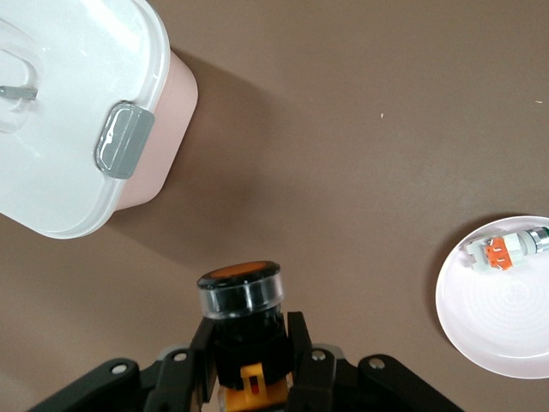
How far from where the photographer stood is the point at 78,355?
1.622 ft

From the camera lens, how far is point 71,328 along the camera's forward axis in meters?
0.493

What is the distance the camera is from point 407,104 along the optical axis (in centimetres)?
38.6

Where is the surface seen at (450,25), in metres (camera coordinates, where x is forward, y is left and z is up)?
(0.372, -0.197, 0.206)

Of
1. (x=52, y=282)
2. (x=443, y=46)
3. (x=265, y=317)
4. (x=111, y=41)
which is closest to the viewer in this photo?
(x=265, y=317)

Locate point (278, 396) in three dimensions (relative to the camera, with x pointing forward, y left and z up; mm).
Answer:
(120, -1, -69)

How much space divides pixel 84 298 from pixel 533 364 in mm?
589

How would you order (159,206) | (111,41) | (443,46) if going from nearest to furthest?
(111,41) → (443,46) → (159,206)

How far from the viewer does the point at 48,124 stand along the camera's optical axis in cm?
29.8

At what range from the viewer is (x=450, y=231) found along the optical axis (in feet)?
1.277

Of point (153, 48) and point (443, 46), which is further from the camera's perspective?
point (443, 46)

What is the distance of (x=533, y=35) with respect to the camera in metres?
0.359

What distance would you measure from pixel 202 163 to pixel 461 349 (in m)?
0.388

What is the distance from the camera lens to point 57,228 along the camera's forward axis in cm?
30.5

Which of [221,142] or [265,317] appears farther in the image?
[221,142]

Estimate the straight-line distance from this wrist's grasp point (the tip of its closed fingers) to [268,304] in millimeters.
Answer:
44

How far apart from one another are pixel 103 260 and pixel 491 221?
509mm

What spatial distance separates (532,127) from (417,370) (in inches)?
12.38

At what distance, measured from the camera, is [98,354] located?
0.488 metres

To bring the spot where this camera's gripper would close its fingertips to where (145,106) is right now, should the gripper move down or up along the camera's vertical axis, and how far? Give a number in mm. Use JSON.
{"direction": "up", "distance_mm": 147}

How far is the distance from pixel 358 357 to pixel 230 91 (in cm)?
37.6

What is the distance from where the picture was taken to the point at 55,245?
0.485 metres

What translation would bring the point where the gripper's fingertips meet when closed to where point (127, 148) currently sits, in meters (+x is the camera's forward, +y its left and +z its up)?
(0.121, 0.118, 0.111)

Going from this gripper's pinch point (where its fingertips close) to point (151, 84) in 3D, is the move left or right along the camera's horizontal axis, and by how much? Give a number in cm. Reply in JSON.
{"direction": "left", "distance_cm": 9.7}

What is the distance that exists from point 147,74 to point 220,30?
18.1 centimetres

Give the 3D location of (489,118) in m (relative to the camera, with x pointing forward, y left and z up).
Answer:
(0.373, -0.241, 0.101)

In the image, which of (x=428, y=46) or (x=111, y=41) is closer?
(x=111, y=41)
